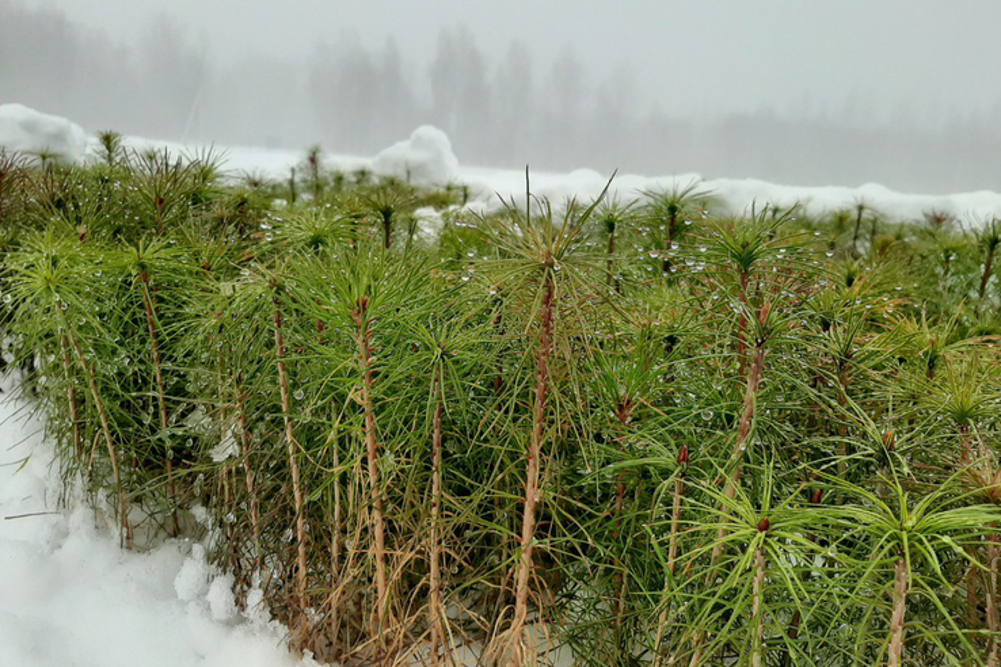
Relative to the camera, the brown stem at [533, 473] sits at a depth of 38.8 cm.
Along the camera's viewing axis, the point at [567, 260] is 35.3 cm out.
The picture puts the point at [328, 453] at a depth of 49.0 cm.
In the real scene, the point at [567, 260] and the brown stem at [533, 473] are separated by 10.2 cm, point to point.
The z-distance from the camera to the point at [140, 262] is 52.0 cm.
